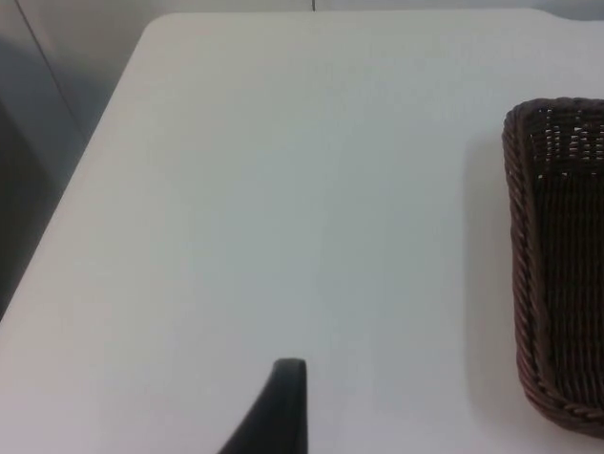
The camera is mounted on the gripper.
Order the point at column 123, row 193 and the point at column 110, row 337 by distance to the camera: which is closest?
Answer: point at column 110, row 337
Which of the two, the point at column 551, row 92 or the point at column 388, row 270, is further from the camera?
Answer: point at column 551, row 92
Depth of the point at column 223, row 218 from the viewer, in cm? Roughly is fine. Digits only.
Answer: 55
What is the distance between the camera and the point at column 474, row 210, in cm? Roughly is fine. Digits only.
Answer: 53
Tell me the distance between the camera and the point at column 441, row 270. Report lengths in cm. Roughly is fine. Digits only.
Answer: 49
